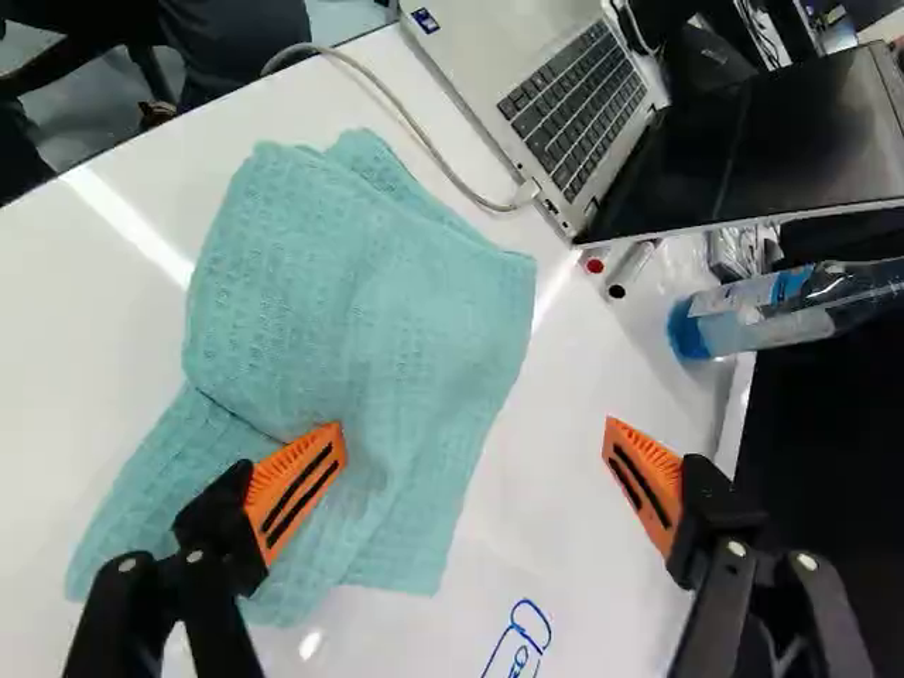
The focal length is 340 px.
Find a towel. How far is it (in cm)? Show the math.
Position in the image: (367, 298)
Endpoints: (183, 349), (472, 469)
Span in the image = √((472 - 183)² + (469 - 349)²) = 313 px
True span ≈ 15.6 cm
Distance = focal length × true span / span in the image = 340 × 15.6 / 313 = 16.9 cm
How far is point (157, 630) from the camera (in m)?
0.096
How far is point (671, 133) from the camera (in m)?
0.373
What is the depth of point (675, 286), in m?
0.414
